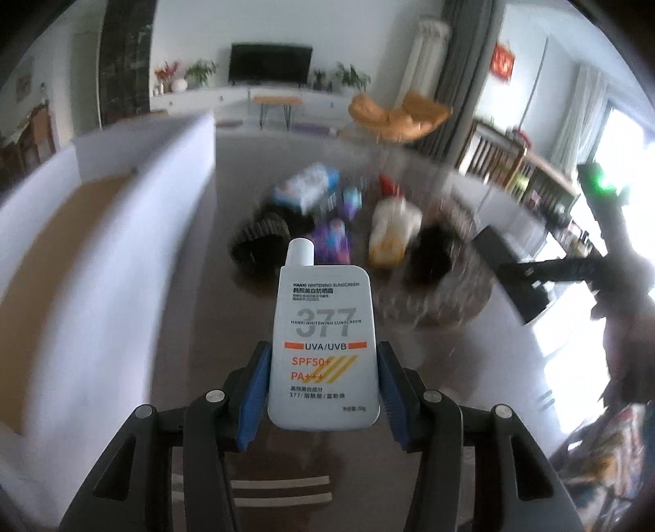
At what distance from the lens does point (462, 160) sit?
215.2 cm

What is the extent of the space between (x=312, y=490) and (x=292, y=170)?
1.463 ft

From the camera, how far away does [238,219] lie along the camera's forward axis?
295 millimetres

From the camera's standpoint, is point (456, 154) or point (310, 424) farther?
point (456, 154)

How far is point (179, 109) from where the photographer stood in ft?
6.700

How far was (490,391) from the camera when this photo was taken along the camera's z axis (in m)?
0.197

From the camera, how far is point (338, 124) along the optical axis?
247.3 cm

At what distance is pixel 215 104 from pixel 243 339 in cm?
300.4

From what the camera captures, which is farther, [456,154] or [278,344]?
[456,154]

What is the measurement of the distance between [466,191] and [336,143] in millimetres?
363

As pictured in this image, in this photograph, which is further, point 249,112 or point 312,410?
point 249,112

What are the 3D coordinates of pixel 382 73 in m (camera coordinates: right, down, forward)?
(0.741, -2.501, 2.159)

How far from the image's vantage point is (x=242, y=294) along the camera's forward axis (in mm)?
225

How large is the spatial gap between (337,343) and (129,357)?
0.144 metres

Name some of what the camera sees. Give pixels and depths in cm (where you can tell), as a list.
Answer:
- white open box (102,229)
- purple toy (332,242): 26.0 cm
- blue-white box (307,188): 32.2 cm
- dark table (512,368): 21.9 cm
- white sunscreen bottle (324,327): 11.2 cm

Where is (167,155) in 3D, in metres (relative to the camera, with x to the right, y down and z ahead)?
(-0.144, -0.121, 0.183)

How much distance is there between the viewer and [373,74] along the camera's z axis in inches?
85.48

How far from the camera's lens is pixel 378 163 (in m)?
0.518
